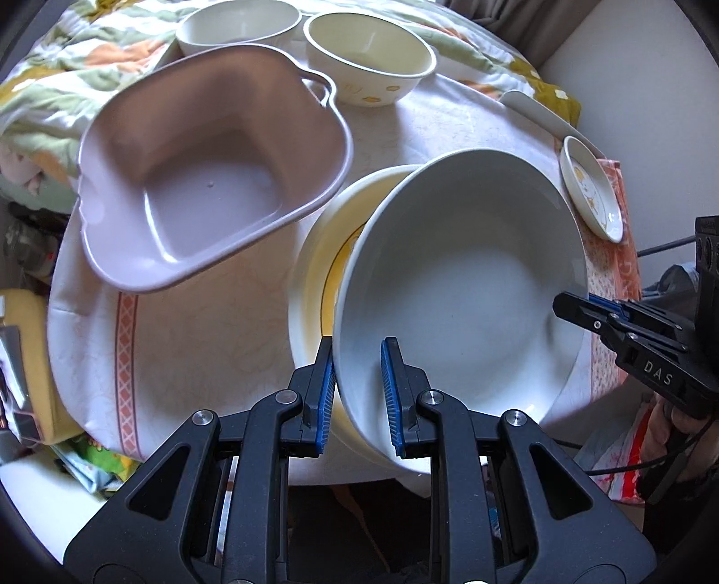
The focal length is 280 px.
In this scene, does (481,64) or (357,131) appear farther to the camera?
(481,64)

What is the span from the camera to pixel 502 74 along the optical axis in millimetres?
559

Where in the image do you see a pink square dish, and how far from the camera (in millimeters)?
(210,179), 162 millimeters

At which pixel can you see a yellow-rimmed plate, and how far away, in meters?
(314, 269), 0.142 meters

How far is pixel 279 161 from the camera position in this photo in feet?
0.569

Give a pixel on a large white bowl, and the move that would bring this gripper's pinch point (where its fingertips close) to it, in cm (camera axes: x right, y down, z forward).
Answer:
(458,287), offset (5.3, -2.7, 1.2)

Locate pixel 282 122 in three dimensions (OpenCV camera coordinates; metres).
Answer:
(-0.051, -0.100, 0.159)

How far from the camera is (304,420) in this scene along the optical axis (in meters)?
0.071

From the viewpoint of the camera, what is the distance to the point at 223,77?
136 millimetres

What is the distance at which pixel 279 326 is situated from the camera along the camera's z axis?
0.155 m

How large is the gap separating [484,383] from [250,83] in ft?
0.805

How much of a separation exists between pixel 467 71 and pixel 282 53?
2.090 feet

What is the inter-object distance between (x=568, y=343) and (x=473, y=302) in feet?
0.291

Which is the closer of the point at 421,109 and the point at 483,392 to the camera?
the point at 483,392

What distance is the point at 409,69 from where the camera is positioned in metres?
0.201

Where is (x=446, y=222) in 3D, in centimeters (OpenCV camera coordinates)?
(4.4, -2.7, 13.6)

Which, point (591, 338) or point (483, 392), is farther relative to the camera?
point (591, 338)

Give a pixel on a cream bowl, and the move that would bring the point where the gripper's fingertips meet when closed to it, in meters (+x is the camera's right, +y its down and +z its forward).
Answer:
(369,59), offset (0.010, -0.249, 0.085)

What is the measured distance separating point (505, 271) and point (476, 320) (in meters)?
0.037

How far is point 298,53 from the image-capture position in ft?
0.684

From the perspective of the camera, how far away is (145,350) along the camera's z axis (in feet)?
0.416
